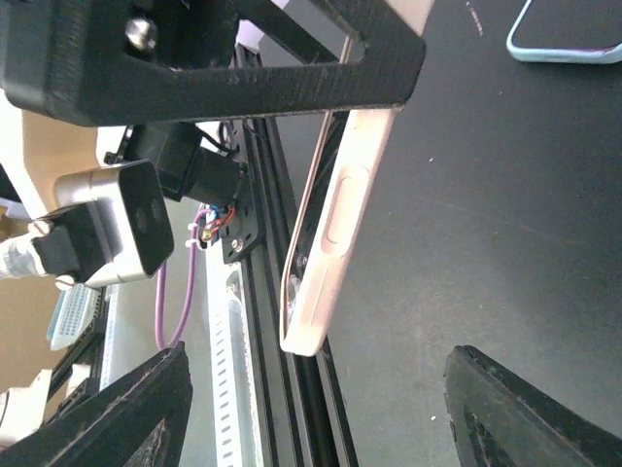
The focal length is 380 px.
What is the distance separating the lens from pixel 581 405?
0.576 ft

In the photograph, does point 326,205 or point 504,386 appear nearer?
point 504,386

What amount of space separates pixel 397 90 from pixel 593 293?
16.2 centimetres

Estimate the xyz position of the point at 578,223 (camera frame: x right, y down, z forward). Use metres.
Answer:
(0.143, -0.006, 0.198)

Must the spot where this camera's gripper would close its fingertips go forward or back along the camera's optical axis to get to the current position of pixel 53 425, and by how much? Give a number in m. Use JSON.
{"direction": "back", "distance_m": 0.035}

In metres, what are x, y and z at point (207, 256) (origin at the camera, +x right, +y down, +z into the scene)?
(-0.130, 0.028, 0.496)

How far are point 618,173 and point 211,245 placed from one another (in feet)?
1.376

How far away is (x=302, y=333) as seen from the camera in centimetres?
11.6

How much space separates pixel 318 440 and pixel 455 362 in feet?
0.762

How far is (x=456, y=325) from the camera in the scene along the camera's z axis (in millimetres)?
231

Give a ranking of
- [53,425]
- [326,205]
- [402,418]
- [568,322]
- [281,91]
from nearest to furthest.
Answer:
[53,425] < [281,91] < [326,205] < [568,322] < [402,418]

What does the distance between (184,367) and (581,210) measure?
209mm

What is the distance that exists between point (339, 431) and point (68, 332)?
1.050 meters

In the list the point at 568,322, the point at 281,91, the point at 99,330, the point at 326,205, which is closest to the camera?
the point at 281,91

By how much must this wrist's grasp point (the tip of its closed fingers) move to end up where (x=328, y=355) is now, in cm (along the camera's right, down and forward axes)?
(1.4, 6.2, 20.4)

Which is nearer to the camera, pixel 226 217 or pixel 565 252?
pixel 565 252

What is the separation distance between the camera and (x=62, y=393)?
0.859 meters

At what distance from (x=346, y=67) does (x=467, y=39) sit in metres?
0.253

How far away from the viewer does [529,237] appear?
21.4 cm

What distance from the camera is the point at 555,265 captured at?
20.0 centimetres

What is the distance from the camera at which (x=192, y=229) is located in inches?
21.16

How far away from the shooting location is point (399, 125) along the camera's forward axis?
0.314m

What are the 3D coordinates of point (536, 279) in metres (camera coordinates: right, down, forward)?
(0.125, 0.024, 0.205)

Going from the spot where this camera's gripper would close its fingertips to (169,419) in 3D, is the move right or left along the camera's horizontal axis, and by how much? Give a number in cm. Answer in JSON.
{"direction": "left", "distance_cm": 3.3}

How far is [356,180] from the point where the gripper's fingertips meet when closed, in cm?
5.0

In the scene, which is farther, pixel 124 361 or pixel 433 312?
pixel 124 361

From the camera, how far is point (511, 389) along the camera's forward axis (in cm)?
7.1
